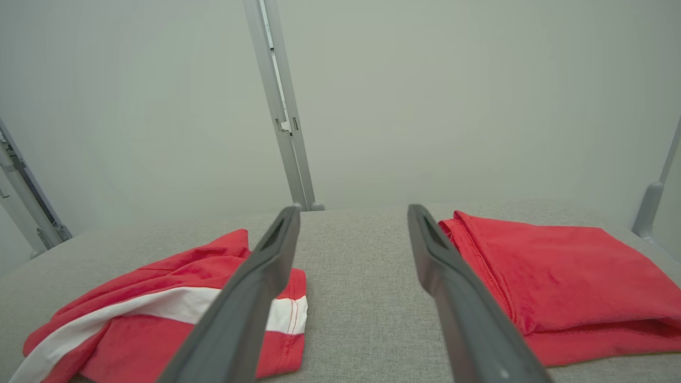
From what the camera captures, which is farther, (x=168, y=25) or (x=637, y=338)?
(x=168, y=25)

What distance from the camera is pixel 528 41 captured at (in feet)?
1.944

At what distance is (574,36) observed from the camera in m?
0.573

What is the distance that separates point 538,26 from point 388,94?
1.157ft

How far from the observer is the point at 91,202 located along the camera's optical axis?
1.005m

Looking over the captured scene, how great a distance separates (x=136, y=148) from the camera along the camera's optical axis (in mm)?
873

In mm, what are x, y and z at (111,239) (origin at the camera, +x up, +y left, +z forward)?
(-97, 457, 536)

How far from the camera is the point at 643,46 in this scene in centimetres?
55.4

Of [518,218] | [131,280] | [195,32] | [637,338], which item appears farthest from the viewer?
[195,32]

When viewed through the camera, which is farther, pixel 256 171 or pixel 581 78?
pixel 256 171

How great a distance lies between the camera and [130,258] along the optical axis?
1.467 feet

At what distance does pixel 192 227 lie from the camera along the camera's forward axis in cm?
52.7

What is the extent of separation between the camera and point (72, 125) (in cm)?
87.4

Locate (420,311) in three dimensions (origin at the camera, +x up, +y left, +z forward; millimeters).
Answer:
(-121, -80, 271)

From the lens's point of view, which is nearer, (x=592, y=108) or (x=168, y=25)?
(x=592, y=108)

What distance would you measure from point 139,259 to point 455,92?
737 mm

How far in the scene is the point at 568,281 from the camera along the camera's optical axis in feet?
0.784

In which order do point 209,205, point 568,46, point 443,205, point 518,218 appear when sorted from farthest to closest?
point 209,205 > point 568,46 > point 443,205 > point 518,218

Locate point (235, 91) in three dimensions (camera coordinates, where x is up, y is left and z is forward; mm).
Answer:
(274, 287, 751)

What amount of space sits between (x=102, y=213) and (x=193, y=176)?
18.31 inches

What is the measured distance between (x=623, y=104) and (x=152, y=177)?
4.422ft

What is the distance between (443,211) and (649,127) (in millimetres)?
628

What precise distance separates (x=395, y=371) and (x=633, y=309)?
0.199 metres
